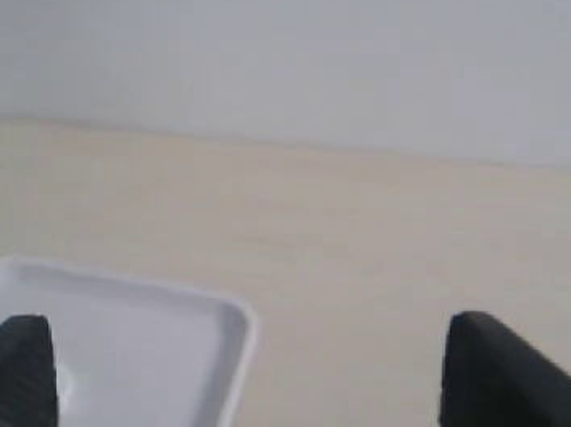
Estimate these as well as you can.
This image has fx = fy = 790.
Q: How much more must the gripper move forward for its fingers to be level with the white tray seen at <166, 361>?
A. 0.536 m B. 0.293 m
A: B
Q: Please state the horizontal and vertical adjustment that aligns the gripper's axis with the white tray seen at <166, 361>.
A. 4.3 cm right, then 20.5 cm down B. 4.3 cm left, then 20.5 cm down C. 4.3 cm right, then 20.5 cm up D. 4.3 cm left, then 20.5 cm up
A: B
